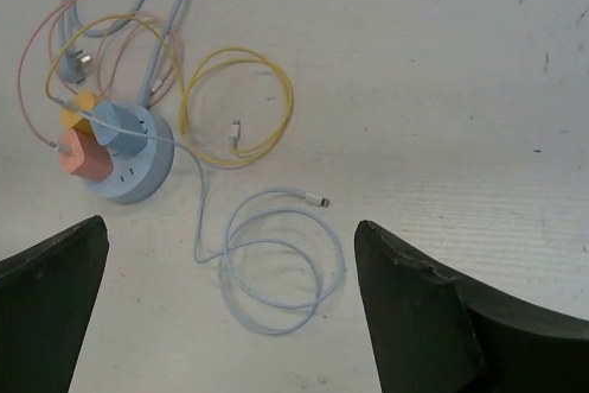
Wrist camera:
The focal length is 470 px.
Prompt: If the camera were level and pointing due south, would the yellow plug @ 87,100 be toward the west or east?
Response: East

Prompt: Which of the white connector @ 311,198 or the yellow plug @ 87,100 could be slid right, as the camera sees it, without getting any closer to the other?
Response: The white connector

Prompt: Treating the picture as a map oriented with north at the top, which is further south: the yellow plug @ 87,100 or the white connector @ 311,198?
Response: The white connector

